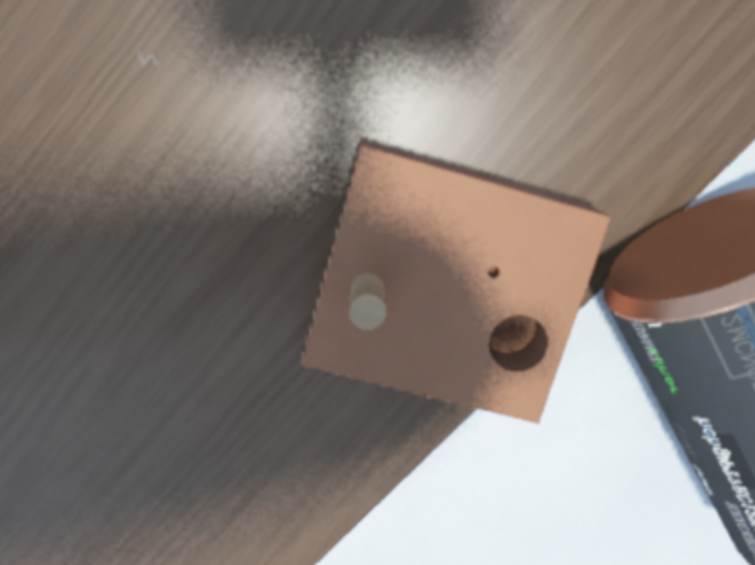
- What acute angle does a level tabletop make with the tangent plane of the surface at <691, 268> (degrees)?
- Around 90°.
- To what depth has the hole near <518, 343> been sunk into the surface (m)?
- Around 0.017m.
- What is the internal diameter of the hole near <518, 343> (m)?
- Around 0.020m.
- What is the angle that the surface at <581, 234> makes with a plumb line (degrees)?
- Around 90°.
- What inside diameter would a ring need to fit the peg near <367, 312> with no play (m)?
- Around 0.011m.
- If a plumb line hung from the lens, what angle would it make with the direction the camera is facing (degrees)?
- Around 16°.
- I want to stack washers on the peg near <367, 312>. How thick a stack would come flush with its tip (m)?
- Around 0.023m.
